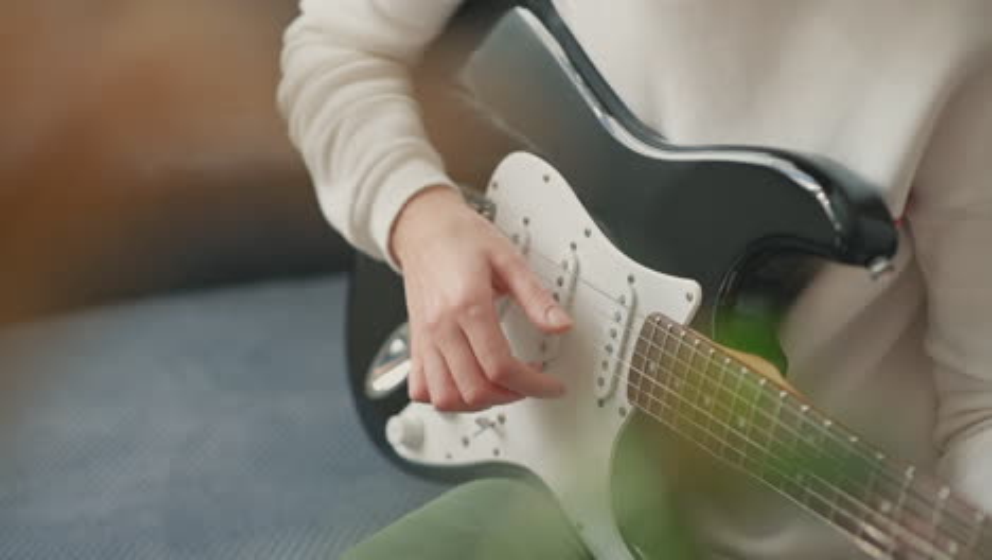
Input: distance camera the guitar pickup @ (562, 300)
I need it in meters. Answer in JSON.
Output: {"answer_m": 1.330}
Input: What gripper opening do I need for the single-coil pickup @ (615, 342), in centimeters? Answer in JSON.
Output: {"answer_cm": 1.5}
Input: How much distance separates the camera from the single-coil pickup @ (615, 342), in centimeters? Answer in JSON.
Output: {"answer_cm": 128.9}
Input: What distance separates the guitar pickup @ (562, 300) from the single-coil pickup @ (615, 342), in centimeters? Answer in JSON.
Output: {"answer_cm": 5.7}
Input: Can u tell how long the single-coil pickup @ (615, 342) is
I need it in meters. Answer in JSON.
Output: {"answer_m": 0.078}
